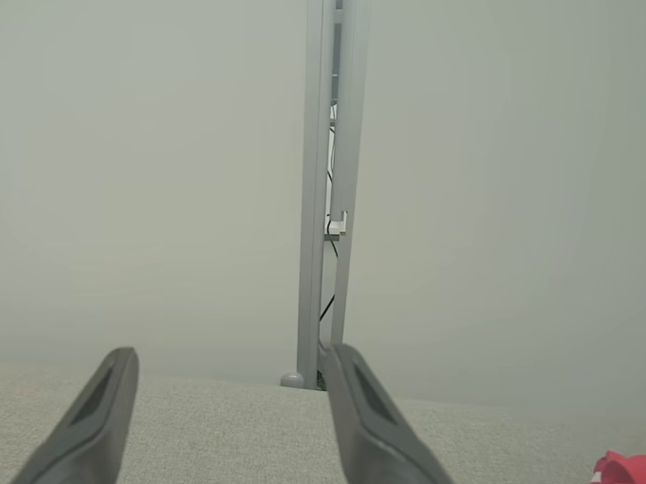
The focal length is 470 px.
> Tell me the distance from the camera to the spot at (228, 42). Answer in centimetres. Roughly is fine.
65
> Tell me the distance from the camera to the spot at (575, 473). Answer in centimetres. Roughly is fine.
35
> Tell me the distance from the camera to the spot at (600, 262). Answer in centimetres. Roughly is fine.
69
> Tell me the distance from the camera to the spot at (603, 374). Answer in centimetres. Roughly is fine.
72
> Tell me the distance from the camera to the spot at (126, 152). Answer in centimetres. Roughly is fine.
66
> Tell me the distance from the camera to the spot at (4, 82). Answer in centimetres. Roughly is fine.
62
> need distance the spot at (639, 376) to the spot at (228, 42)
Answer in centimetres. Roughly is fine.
72
